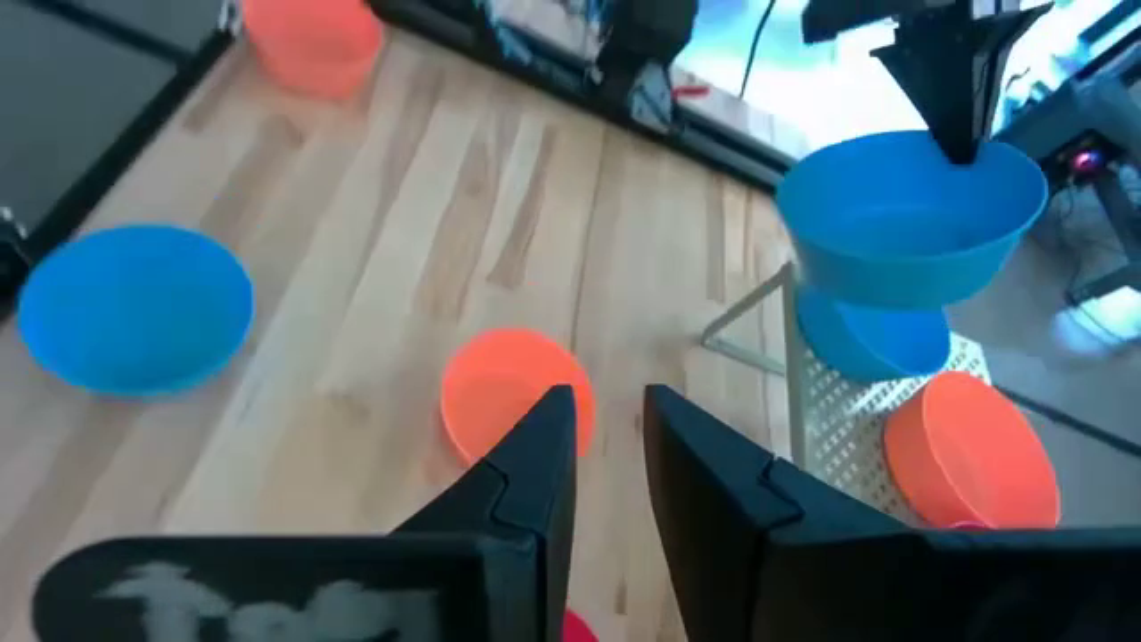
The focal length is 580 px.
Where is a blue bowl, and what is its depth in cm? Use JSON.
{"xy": [136, 296], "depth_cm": 38.9}
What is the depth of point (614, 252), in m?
0.602
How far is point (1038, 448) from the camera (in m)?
0.416
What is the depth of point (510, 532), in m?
0.058
